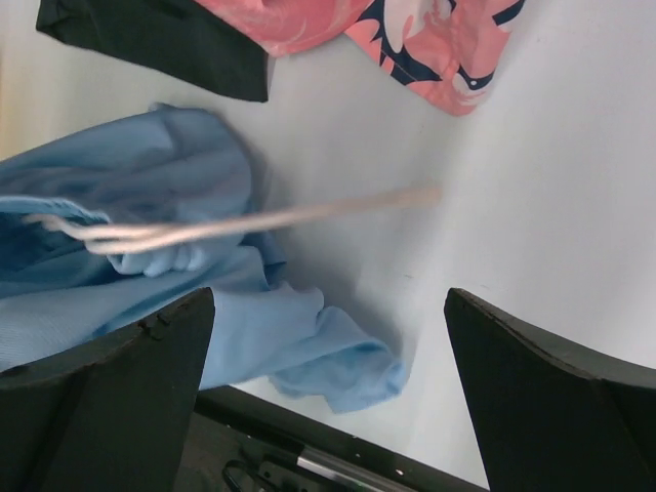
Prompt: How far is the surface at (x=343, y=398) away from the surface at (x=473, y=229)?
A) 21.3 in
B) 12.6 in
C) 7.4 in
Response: C

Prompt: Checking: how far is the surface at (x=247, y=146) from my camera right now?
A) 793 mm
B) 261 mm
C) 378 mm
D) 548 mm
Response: C

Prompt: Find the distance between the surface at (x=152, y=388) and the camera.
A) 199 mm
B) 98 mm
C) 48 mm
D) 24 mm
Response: B

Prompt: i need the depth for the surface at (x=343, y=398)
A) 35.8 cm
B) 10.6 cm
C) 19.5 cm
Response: A

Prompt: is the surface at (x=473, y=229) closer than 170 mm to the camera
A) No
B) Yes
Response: A

